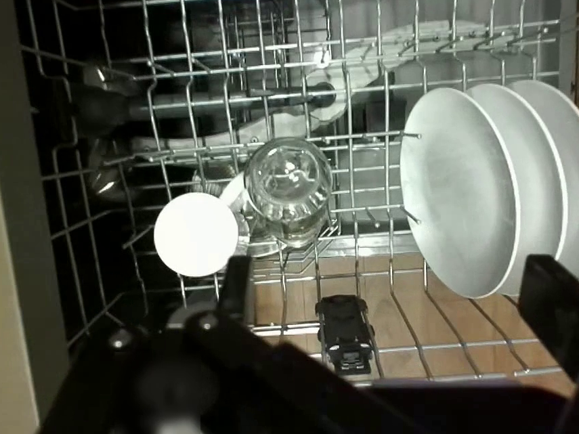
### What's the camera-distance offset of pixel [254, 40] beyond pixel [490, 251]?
Approximately 137 mm.

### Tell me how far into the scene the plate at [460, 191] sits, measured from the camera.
469 mm, roughly.

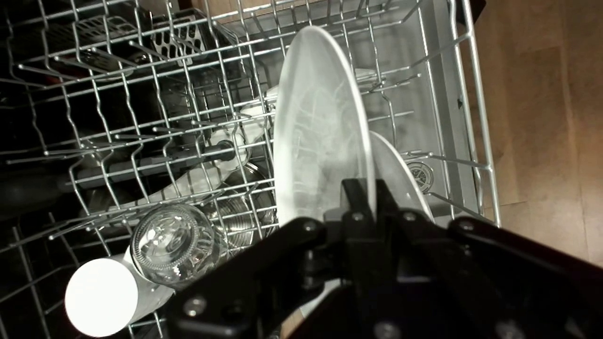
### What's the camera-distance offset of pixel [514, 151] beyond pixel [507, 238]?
Approximately 902 mm.

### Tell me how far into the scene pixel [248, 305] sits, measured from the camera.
87 mm, roughly.

